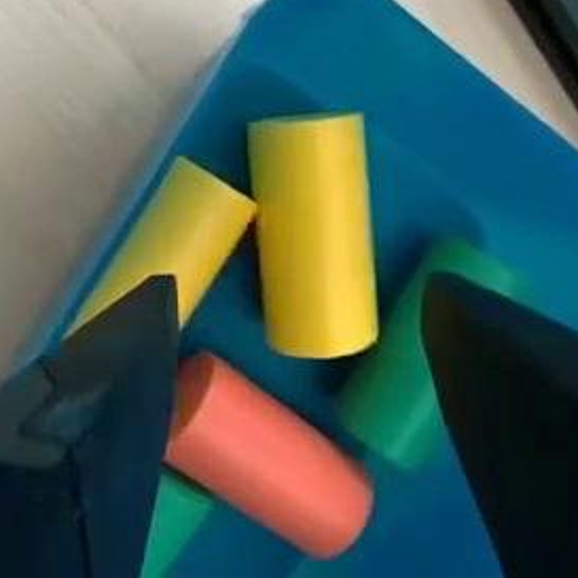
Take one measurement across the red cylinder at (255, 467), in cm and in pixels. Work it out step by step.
Physical size ≈ 2.8 cm
Opposite edges: (230, 503), (295, 413)
Size in the image = √((295 - 230)² + (503 - 413)²) = 111 px
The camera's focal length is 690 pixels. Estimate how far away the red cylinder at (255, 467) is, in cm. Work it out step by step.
Distance from the camera = focal length · physical size / size in the image = 690 · 2.8 / 111 = 17.4 cm
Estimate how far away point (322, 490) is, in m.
0.180
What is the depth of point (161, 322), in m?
0.092
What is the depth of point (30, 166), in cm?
18.1
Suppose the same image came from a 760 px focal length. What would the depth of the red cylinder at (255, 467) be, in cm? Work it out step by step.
Distance from the camera = focal length · physical size / size in the image = 760 · 2.8 / 111 = 19.2 cm
